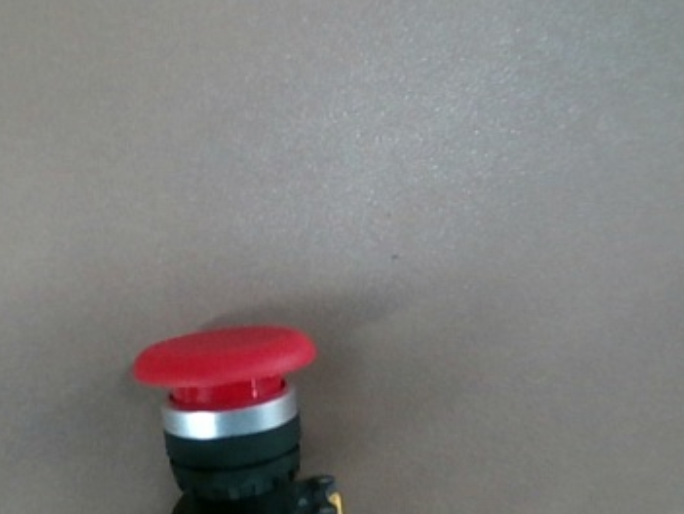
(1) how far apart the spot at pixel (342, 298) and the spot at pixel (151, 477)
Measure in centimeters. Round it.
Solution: 6 cm
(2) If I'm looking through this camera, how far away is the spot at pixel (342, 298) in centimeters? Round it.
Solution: 18 cm
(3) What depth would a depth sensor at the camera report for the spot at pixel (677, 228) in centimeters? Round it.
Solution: 18 cm
